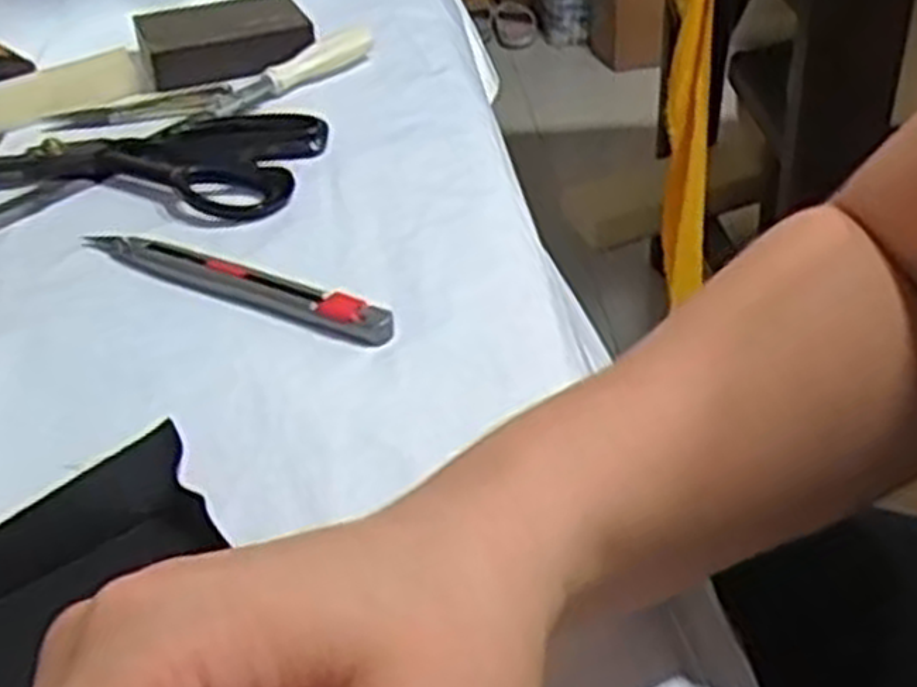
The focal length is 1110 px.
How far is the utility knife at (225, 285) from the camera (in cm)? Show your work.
Opposite edges: (89, 237), (392, 336)
Real size across the view ≈ 13.2 cm
Apparent size = √((392 − 89)² + (336 − 237)²) = 319 px
Depth = focal length × real size / apparent size = 1110 × 13.2 / 319 = 45.9 cm
